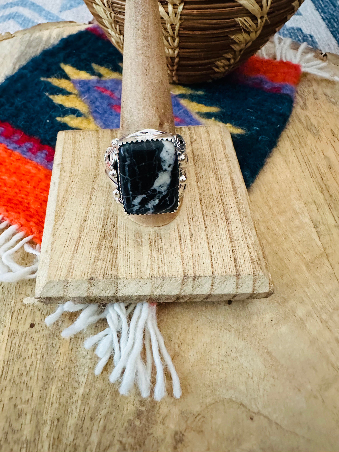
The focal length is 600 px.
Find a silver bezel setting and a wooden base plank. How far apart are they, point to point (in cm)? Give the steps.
Silver bezel setting: at (145, 137), depth ≈ 19.2 cm
Wooden base plank: at (149, 252), depth ≈ 20.4 cm
Offset in the image plane ≈ 3.7 cm
Depth offset = 20.4 − 19.2 = 1.2 cm
Total distance = √(offset in the image plane² + depth offset²) = √(3.7² + 1.2²) = 3.9 cm
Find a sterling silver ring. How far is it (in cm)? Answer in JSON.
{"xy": [148, 171], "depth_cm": 19.4}
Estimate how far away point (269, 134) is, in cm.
26.8
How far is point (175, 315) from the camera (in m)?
0.207
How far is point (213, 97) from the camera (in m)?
0.286
